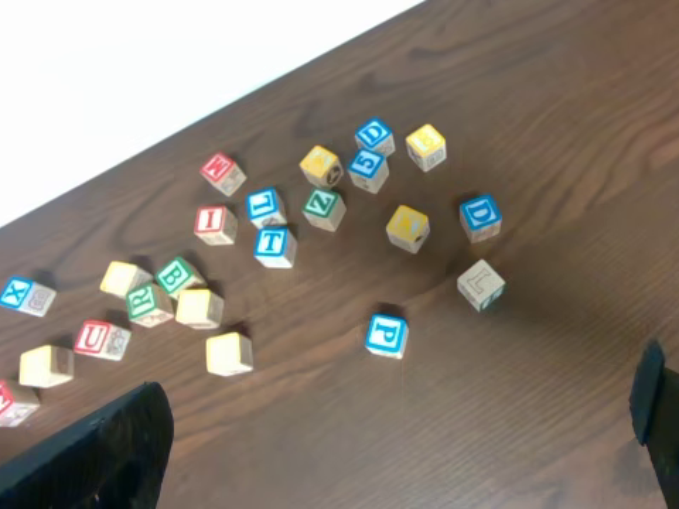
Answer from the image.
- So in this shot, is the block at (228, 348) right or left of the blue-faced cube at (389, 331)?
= left
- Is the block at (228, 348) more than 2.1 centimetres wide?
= Yes.
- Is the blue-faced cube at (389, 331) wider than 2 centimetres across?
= Yes.
